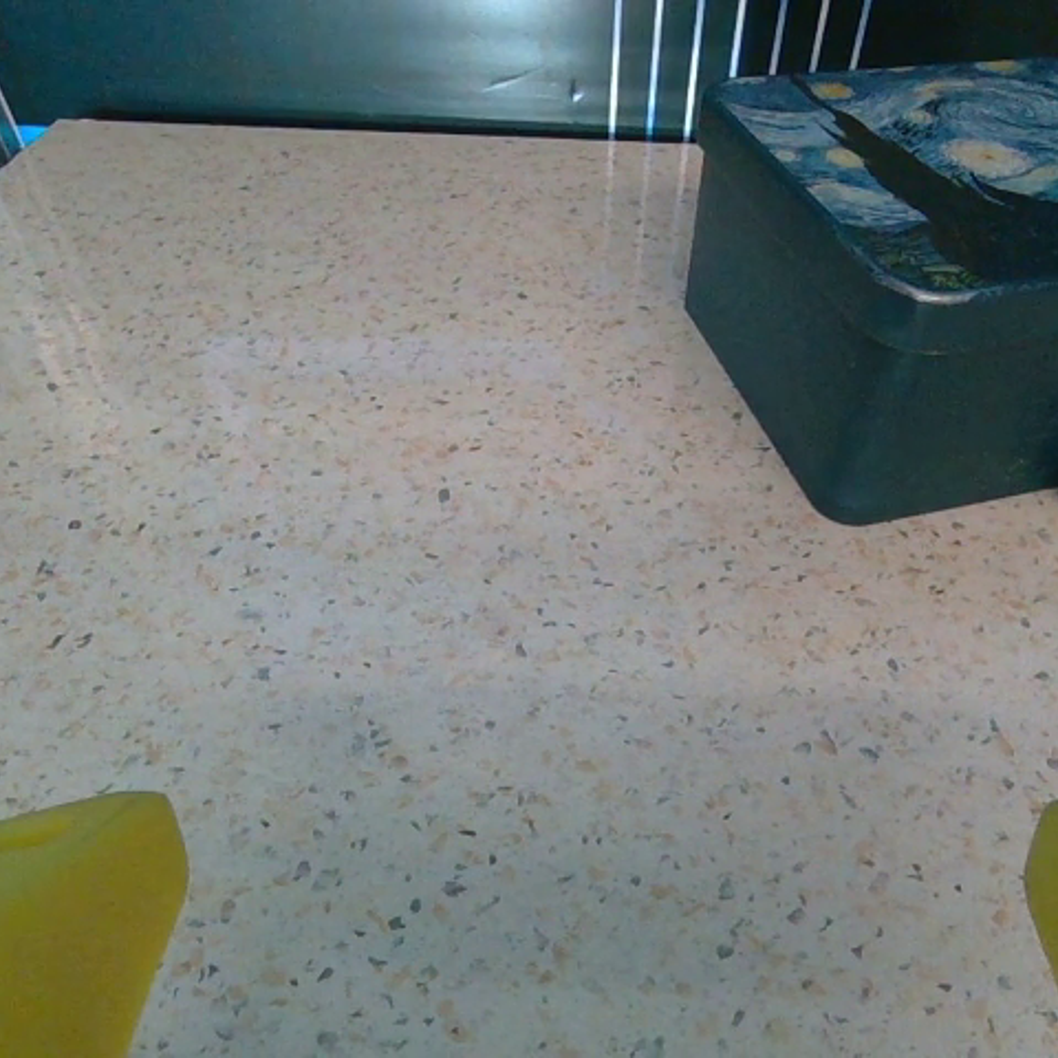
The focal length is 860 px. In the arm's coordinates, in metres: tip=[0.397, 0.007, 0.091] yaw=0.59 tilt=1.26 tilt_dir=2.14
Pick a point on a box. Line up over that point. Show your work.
Box: at (922, 353)
Where the gripper would land: (578, 1047)
Offset right in the image ≈ 0.073 m
Offset up in the image ≈ 0.125 m
Image right, in the arm's axes = (cos(yaw), sin(yaw)) = (cos(0.59), sin(0.59)) = (0.831, 0.556)
Image up, in the arm's axes = (-sin(yaw), cos(yaw)) = (-0.556, 0.831)
Move = offset right · image right + offset up · image up = 0.073 · (0.831, 0.556) + 0.125 · (-0.556, 0.831) = (-0.009, 0.144) m
Target = tip + move = (0.397, 0.007) + (-0.009, 0.144) = (0.388, 0.151) m
Distance to move = √((-0.009)² + 0.144²) = 0.144 m
Lined up already (within 0.02 m)? 0.144 ≥ 0.02, so no
